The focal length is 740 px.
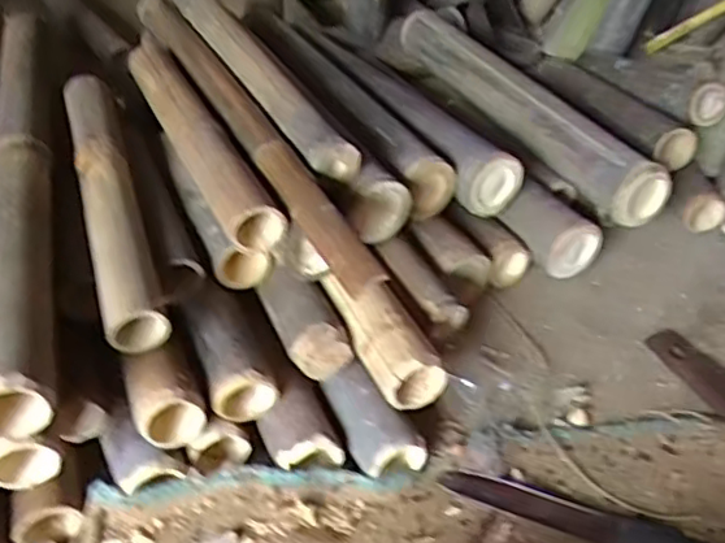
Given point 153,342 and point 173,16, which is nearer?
point 153,342

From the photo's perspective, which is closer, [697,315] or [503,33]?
[697,315]

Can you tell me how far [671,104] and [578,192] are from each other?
0.694 feet

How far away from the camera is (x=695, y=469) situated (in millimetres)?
674

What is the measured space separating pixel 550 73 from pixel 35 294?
0.884 meters

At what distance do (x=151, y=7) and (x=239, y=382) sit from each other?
2.062 ft

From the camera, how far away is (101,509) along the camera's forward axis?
2.019ft

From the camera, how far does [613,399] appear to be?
2.429 ft

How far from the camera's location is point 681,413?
0.715 metres

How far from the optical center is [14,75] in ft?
2.748

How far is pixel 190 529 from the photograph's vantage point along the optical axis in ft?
2.005

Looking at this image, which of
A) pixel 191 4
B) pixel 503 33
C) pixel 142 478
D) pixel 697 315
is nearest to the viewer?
pixel 142 478

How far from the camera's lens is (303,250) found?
27.47 inches

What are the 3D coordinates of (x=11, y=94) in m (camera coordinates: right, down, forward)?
(-0.379, -0.191, 0.802)

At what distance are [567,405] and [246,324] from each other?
326 mm

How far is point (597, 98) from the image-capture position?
1079 mm

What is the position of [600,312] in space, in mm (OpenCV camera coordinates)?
(268, 46, 835)

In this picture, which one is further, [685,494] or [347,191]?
[347,191]

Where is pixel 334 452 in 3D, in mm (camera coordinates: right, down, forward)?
(-24, 159, 650)

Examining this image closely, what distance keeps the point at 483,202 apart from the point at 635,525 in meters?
0.379

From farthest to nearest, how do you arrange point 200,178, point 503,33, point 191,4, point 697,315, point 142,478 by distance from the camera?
point 503,33, point 191,4, point 697,315, point 200,178, point 142,478

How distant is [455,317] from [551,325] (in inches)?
5.65

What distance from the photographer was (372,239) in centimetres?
78.9
